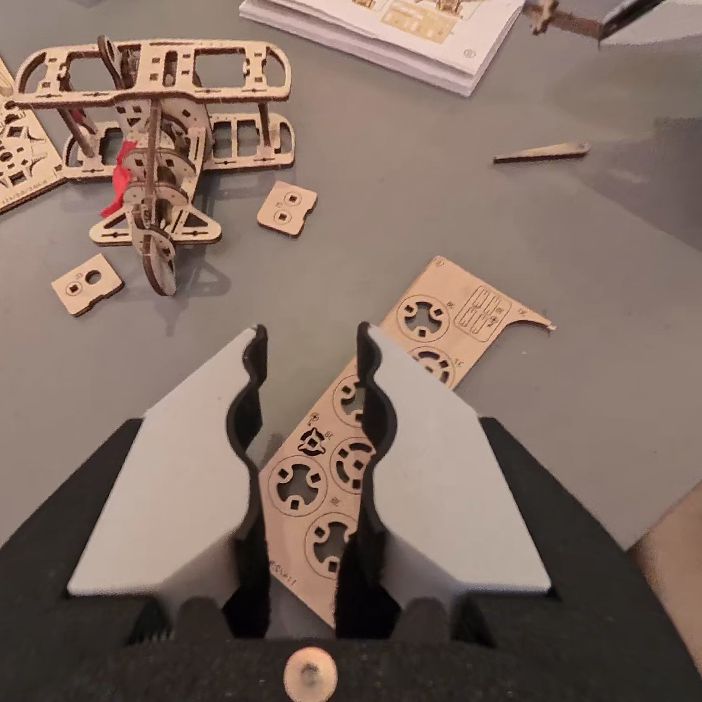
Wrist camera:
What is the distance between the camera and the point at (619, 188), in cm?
About 25.3 cm

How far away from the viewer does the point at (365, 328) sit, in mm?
About 139 mm

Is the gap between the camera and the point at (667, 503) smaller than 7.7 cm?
No

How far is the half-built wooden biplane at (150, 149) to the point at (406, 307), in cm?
About 13.9 cm

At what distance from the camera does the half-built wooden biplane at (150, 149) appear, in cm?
About 19.6 cm

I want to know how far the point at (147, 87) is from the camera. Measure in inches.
About 8.1 in

